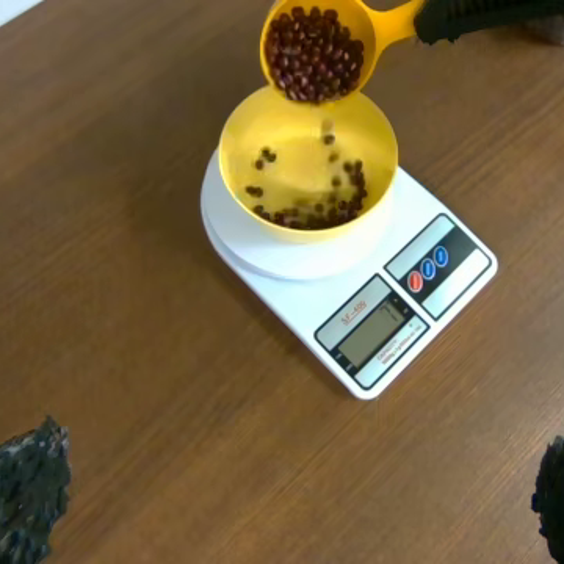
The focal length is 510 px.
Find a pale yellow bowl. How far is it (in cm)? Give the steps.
Pixel: (309, 162)
Edge pixels: (220, 160), (393, 172)
Apparent size = √((393 - 220)² + (172 - 160)²) = 173 px
Real size ≈ 11.9 cm
Distance from the camera = focal length · real size / apparent size = 510 · 11.9 / 173 = 35.1 cm
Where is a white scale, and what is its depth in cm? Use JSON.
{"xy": [348, 274], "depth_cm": 37.6}
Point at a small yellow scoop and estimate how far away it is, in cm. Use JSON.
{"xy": [317, 50], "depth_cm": 27.9}
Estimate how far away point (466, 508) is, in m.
0.347
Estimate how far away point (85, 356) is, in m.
0.379
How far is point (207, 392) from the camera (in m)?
0.371
